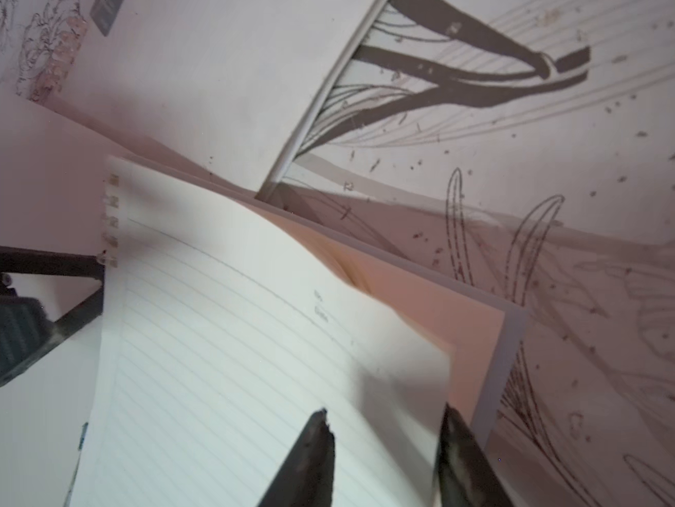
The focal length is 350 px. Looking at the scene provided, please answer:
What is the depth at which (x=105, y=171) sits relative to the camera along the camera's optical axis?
0.20 meters

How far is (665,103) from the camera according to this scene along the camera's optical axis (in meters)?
0.08

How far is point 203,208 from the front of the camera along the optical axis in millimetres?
149

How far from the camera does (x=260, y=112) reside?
0.14m

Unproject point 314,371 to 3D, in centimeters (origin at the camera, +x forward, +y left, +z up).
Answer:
(12.0, 0.7, -3.6)

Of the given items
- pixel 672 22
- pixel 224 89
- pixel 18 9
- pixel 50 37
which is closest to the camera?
pixel 672 22

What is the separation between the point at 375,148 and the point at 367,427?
0.286ft

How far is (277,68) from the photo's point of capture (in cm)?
13.9

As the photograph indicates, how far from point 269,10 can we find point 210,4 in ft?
0.13

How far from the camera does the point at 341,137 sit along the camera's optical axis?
132mm

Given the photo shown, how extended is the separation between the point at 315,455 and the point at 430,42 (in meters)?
0.12

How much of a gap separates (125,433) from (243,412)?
8.3cm

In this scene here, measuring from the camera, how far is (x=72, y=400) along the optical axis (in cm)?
22.2

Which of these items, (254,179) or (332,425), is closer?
(332,425)

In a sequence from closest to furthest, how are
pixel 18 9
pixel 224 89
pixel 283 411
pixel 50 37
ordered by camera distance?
pixel 283 411 < pixel 224 89 < pixel 50 37 < pixel 18 9

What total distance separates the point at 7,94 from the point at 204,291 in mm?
290

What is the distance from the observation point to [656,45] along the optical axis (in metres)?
0.08

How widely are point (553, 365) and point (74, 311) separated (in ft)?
0.71

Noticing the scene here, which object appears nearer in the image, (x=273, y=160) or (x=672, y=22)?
(x=672, y=22)

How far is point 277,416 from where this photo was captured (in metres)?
0.13

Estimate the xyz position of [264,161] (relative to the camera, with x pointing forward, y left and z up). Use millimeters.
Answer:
(141, 28, 34)

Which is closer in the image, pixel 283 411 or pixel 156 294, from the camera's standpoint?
pixel 283 411

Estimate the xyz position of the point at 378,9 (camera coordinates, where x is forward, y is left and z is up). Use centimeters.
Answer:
(12.0, -1.5, 8.2)
